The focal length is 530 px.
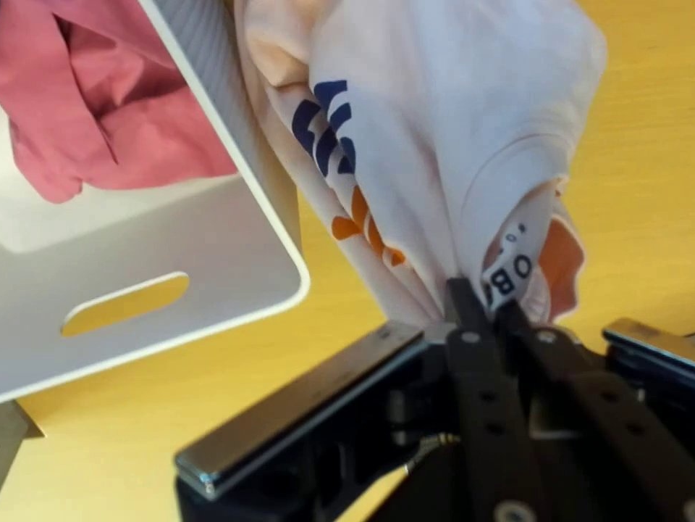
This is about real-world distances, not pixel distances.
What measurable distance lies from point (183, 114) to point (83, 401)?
0.398 metres

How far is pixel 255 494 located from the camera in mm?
85

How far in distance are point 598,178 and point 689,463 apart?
1.428ft

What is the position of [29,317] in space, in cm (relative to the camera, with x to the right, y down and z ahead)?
(-24.2, 4.3, 42.8)

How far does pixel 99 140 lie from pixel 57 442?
1.476 feet

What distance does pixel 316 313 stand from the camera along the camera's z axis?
1.805ft

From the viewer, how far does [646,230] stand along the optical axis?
19.65 inches

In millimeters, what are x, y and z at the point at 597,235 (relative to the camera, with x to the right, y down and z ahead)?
(244, -25, 501)

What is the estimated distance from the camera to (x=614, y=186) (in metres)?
0.465

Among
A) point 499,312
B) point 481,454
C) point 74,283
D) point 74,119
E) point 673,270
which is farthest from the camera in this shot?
point 673,270

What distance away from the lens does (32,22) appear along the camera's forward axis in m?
0.350

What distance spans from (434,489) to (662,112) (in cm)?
44.7

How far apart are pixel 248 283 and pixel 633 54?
332 mm

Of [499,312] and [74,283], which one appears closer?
[499,312]

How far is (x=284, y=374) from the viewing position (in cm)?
61.1

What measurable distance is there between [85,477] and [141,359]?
0.839 ft

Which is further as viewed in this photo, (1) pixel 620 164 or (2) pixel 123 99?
(1) pixel 620 164

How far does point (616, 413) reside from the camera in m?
0.090

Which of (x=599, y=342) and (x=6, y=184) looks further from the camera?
(x=599, y=342)

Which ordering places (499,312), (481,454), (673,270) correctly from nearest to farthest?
1. (481,454)
2. (499,312)
3. (673,270)

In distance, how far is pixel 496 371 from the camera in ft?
0.348

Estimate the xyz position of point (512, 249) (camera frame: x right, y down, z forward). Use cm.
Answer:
(4.9, -0.4, 15.4)

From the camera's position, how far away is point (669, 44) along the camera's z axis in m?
0.385
